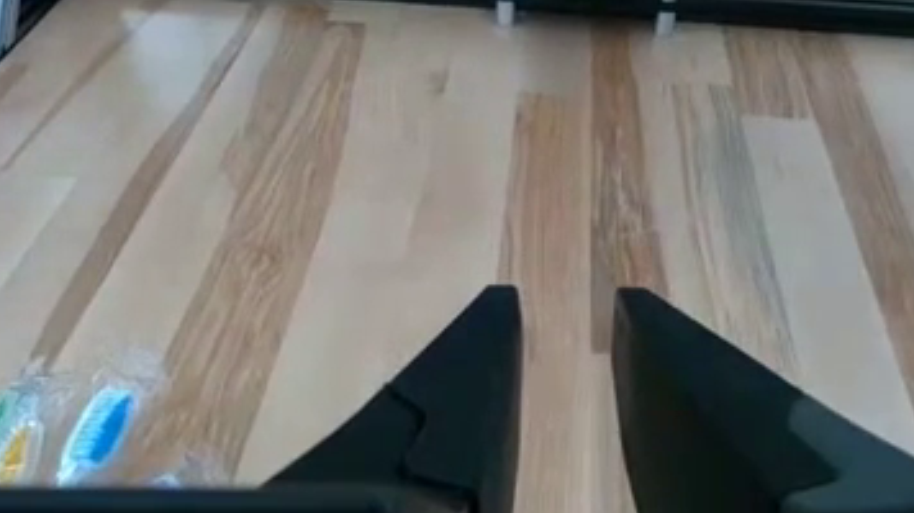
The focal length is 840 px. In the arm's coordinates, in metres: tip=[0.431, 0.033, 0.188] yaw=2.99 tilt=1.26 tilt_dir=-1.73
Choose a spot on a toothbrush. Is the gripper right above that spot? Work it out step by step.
Toothbrush: pixel (91, 452)
Going straight down, the gripper lands: below the picture
Offset right in the picture ≈ -0.141 m
Offset up in the picture ≈ 0.087 m
Picture right, in the arm's axes = (cos(yaw), sin(yaw)) = (cos(2.99), sin(2.99)) = (-0.989, 0.151)
Picture up, in the arm's axes = (-sin(yaw), cos(yaw)) = (-0.151, -0.989)
Move = offset right × picture right + offset up × picture up = -0.141 × (-0.989, 0.151) + 0.087 × (-0.151, -0.989) = (0.126, -0.107) m
Goal = tip + move = (0.431, 0.033) + (0.126, -0.107) = (0.557, -0.074) m
Length of the move = √(0.126² + (-0.107)²) = 0.165 m
Lined up (within 0.02 m)? 0.165 ≥ 0.02, so no
